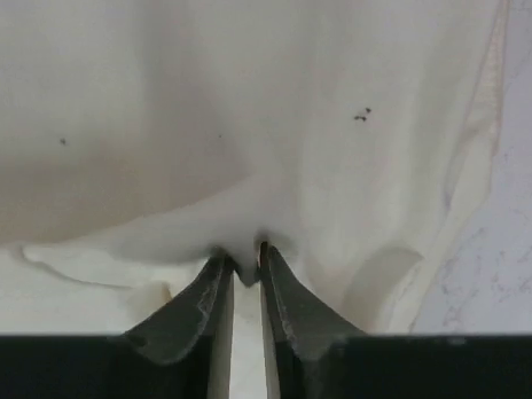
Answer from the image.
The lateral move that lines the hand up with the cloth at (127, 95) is 1.7 in left.
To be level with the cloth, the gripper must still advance 2.2 in.
